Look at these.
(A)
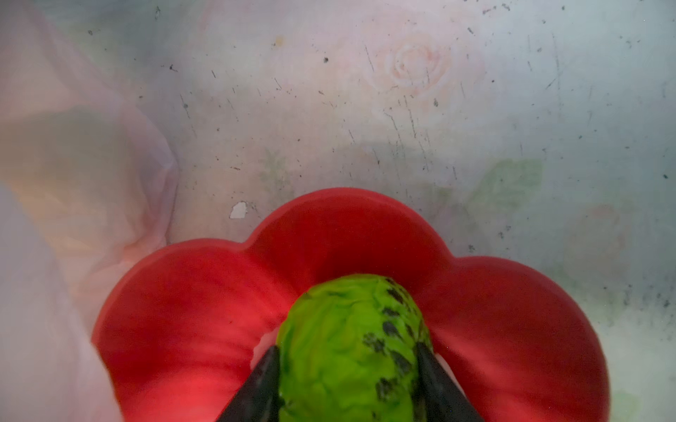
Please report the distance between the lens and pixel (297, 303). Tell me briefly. 9.2 centimetres or so.
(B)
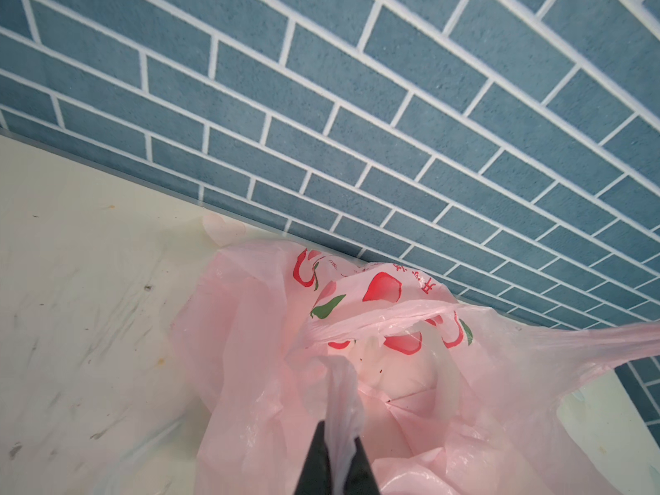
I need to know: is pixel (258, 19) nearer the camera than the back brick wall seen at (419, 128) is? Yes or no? Yes
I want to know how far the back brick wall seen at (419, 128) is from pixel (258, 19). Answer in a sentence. I'd say 18.3 centimetres.
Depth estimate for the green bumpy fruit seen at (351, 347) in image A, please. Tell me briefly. 7.4 centimetres or so.
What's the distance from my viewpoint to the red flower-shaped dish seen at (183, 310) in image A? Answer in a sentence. It's about 11.6 centimetres away.
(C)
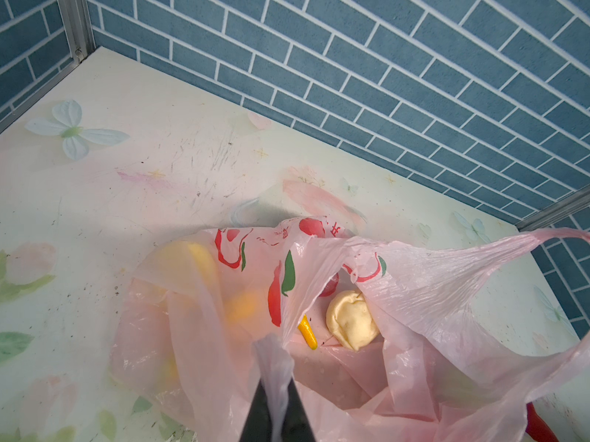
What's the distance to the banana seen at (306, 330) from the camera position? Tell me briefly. Maybe 30.5 centimetres.
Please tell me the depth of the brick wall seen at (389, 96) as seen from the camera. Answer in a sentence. It's roughly 56.2 centimetres from the lens.
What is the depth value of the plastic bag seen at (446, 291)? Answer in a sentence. Its depth is about 26.3 centimetres.
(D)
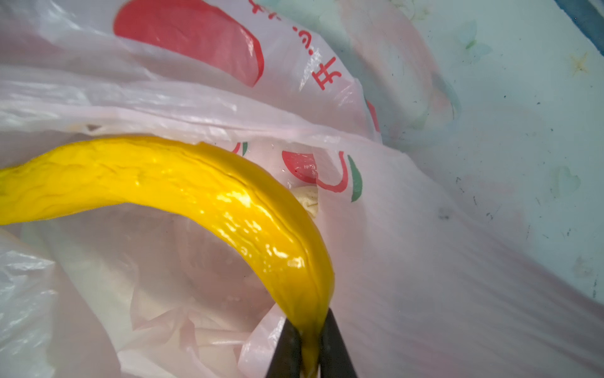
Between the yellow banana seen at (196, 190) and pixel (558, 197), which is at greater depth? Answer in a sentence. Pixel (558, 197) sits farther back.
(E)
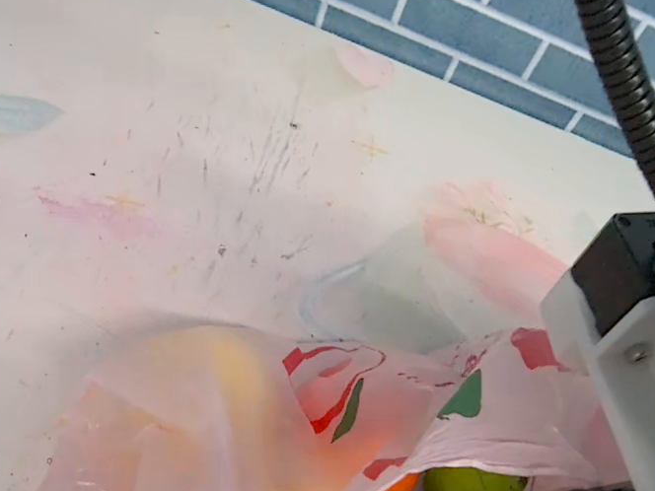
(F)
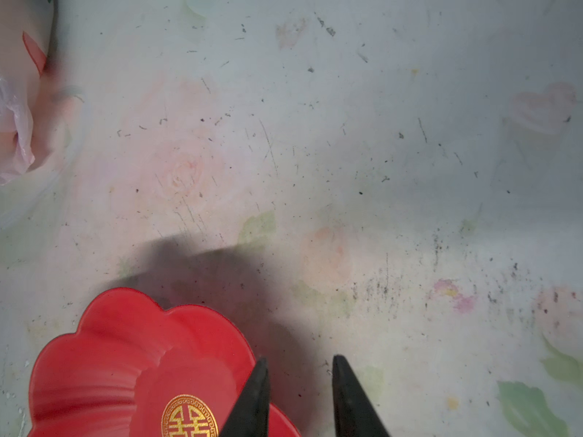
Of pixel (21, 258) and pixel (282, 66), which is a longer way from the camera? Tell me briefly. Pixel (21, 258).
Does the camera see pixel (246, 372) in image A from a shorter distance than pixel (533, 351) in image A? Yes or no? No
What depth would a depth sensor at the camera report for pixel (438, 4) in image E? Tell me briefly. 62.9 centimetres.
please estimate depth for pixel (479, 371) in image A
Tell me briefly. Around 12.7 centimetres.
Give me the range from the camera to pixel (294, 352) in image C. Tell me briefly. 29.7 centimetres.
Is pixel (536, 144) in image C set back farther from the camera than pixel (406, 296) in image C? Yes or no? Yes
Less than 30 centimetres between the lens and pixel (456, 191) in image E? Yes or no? No
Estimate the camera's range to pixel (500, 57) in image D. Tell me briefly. Approximately 25.8 centimetres.
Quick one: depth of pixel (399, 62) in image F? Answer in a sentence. Its depth is about 19.2 centimetres.
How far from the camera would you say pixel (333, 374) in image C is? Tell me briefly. 30.1 centimetres, roughly.
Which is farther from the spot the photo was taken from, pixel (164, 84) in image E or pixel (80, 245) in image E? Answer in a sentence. The more distant is pixel (164, 84) in image E.
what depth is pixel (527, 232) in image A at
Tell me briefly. 14.7 centimetres or so.
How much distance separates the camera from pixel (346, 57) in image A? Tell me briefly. Around 15.4 centimetres.
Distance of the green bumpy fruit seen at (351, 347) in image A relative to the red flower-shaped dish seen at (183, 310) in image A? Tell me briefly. Straight line: 9.1 centimetres.
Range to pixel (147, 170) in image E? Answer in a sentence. I'd estimate 45.4 centimetres.
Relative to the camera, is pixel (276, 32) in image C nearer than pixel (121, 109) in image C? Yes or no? No
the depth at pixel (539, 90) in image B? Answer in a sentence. The camera is 28.5 centimetres from pixel (539, 90) in image B.
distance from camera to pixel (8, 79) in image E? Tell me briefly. About 46.7 centimetres from the camera.
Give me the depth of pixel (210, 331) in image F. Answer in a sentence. The depth is 18.6 centimetres.
